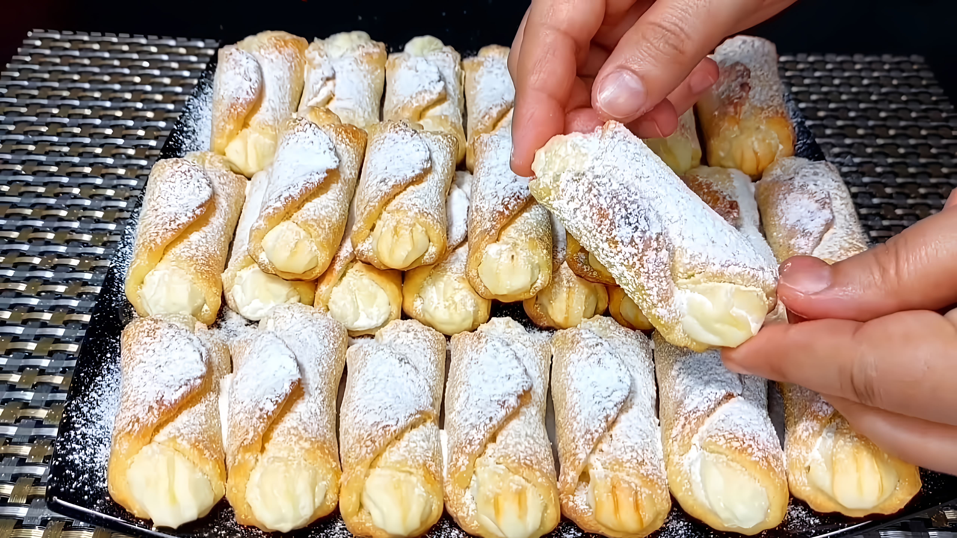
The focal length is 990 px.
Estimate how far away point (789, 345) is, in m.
0.262
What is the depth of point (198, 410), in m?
0.302
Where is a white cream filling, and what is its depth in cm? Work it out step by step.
Pixel: (720, 311)
Endpoints: (678, 305), (764, 318)
Size in pixels = sqrt((764 - 678)^2 + (318 - 305)^2) = 87 px
Physical size: about 2.4 cm
Depth = focal length * physical size / size in pixels = 990 * 2.4 / 87 = 27.3 cm
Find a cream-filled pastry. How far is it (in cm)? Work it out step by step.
Pixel: (655, 236)
Endpoints: (550, 141), (757, 330)
Size in pixels = sqrt((757 - 550)^2 + (330 - 141)^2) = 280 px
Physical size: about 7.9 cm
Depth = focal length * physical size / size in pixels = 990 * 7.9 / 280 = 27.9 cm
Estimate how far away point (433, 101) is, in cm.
39.4
